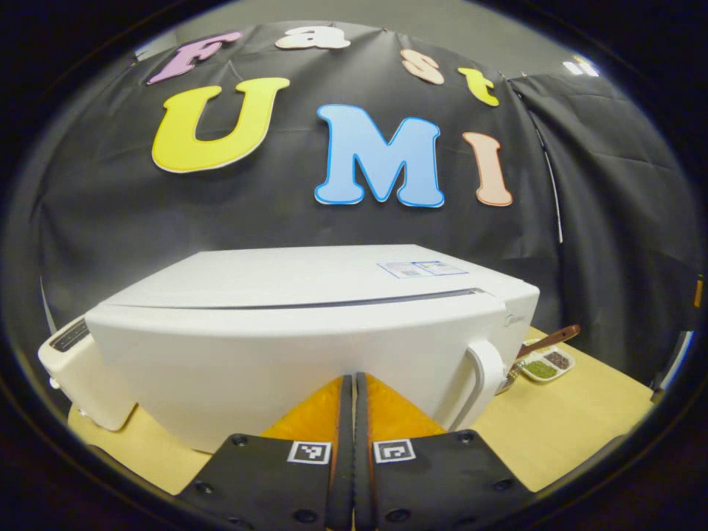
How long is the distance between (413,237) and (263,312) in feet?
1.676

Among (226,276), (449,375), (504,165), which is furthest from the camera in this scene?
(504,165)

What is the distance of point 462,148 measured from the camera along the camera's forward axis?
0.612 meters

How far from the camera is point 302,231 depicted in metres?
0.511

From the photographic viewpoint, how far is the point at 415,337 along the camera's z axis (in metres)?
0.142

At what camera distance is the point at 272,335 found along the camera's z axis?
12.2 centimetres

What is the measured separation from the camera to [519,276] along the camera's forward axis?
696mm

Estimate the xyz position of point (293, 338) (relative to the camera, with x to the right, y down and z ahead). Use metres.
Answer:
(-0.034, 0.047, 0.125)

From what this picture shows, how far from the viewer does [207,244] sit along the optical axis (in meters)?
0.443

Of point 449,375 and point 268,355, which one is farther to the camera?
point 449,375

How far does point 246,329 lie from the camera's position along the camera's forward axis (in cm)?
12.0

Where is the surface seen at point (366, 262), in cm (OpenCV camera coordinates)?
(1.5, -0.3, 27.4)

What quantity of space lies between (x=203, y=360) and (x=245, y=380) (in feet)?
0.101

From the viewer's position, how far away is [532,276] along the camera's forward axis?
711 millimetres

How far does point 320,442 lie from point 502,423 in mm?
384

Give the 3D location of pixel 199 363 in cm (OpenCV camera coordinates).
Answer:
(-9.9, 7.1, 11.5)

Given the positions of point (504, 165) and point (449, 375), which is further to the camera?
point (504, 165)

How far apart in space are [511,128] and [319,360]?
1175 mm

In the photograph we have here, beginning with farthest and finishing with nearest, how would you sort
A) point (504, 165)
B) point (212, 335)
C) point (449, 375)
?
point (504, 165) → point (449, 375) → point (212, 335)

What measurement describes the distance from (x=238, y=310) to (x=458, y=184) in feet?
2.248

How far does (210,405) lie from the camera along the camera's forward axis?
0.411 ft

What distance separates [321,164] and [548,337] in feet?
1.965

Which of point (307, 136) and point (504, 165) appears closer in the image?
point (307, 136)
